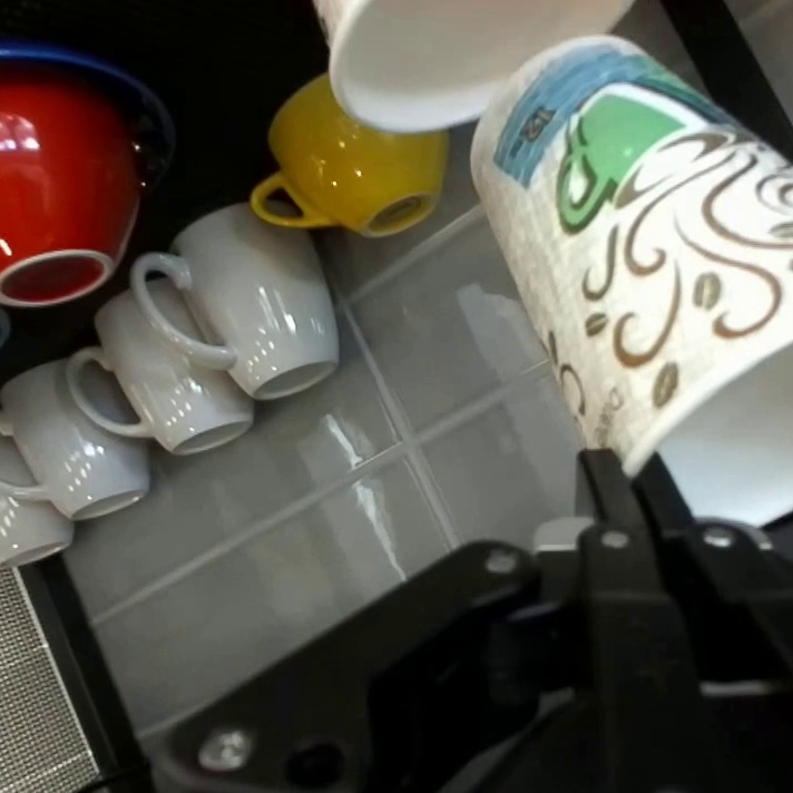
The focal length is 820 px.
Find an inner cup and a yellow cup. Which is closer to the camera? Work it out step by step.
Inner cup: pixel (48, 280), depth ≈ 30.6 cm
Yellow cup: pixel (360, 176), depth ≈ 39.8 cm
Compare the depths: 30.6 < 39.8
Closer: inner cup
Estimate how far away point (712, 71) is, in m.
0.396
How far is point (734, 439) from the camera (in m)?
0.205
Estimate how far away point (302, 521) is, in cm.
57.2
